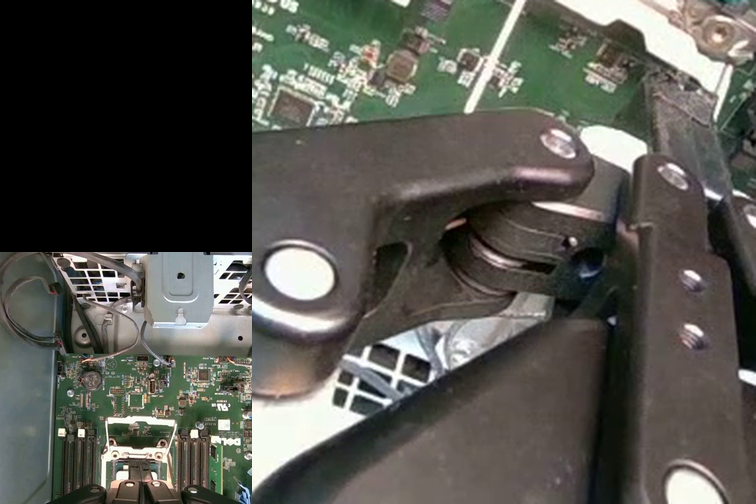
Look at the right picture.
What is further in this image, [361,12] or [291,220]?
[361,12]

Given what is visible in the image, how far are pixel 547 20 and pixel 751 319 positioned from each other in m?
0.133

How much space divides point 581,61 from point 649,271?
13.9 cm

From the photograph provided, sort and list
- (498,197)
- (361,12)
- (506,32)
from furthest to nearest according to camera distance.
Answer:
1. (361,12)
2. (506,32)
3. (498,197)

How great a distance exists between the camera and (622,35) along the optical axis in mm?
211

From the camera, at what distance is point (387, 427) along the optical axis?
2.65 inches

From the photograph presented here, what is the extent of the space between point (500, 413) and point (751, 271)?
5.1 cm

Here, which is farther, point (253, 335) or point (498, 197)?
point (498, 197)

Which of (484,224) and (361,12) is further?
(361,12)

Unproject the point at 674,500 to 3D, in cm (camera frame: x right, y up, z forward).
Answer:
(1.4, -2.0, 6.3)

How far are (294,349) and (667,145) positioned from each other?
8.4 centimetres

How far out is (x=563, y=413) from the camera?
7.6 cm

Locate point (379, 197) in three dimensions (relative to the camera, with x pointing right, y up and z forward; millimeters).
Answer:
(-13, 6, 87)

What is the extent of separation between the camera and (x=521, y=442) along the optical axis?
0.232 feet

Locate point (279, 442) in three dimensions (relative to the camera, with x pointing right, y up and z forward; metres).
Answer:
(-0.019, -0.016, 0.072)

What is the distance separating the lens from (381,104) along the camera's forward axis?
23.4 cm

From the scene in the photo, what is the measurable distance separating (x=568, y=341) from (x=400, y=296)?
29mm

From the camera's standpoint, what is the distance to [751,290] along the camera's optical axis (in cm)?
10.5

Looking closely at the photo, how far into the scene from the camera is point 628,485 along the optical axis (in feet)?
0.208

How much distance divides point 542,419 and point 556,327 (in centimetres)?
1.5

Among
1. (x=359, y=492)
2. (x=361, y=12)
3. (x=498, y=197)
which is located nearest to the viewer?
(x=359, y=492)

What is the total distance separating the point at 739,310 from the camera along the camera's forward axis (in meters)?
0.107

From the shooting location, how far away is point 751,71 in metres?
0.213
